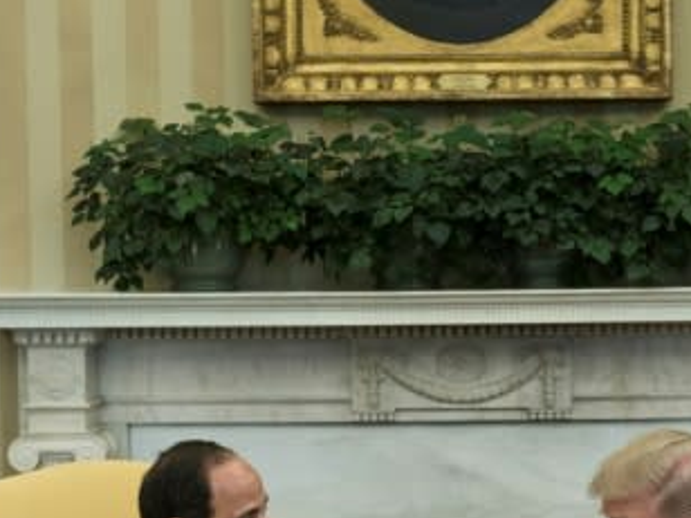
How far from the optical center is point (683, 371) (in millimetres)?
4825

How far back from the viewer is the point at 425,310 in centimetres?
472

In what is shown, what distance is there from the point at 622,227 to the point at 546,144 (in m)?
0.31

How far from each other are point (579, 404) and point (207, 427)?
1065 mm

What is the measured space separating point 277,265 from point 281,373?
334 mm

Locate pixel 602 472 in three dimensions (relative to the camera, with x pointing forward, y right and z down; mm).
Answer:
(2887, 433, 360)

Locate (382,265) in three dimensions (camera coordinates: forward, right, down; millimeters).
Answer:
(4806, 104, 19)

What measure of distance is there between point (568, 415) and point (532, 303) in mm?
381

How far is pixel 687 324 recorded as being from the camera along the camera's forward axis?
4.71m

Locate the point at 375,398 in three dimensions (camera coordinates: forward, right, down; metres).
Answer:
(4.88, 0.09, 0.39)

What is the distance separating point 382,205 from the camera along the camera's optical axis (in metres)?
4.73

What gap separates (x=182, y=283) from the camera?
15.9 ft

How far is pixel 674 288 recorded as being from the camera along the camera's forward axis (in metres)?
4.70

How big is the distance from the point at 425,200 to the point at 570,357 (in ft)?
2.05

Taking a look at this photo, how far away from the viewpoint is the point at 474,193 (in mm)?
4731

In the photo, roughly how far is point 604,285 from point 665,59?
0.68 metres

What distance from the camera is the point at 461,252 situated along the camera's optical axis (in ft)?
15.7

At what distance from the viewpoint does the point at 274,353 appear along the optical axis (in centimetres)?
492
